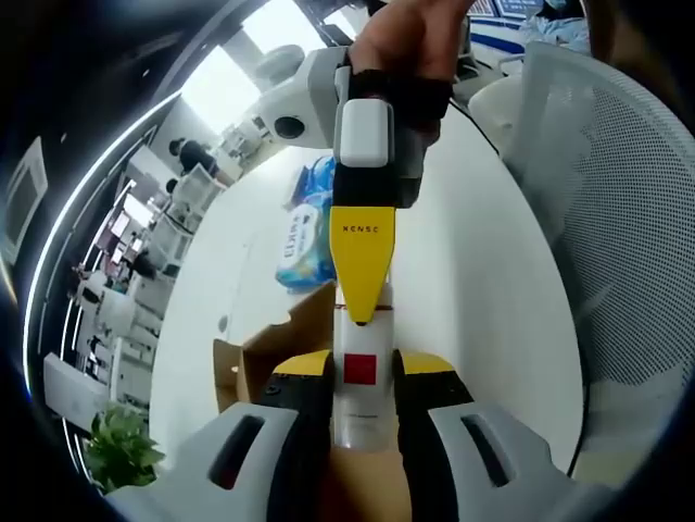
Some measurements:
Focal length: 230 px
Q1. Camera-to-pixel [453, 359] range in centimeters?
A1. Roughly 20.9 centimetres from the viewpoint.

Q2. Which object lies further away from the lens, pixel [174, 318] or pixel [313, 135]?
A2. My answer is pixel [174, 318].

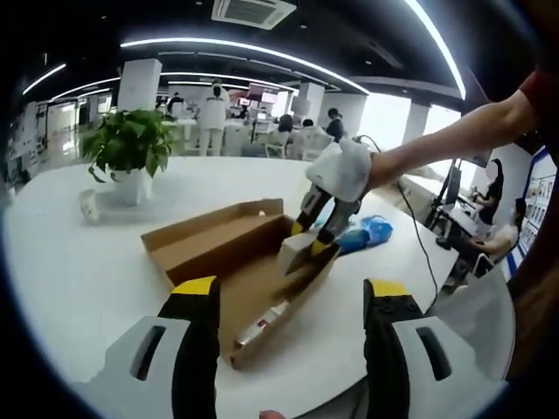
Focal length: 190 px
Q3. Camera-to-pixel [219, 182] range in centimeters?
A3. Roughly 72.9 centimetres from the viewpoint.

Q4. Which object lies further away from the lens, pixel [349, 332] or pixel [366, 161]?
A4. My answer is pixel [349, 332].

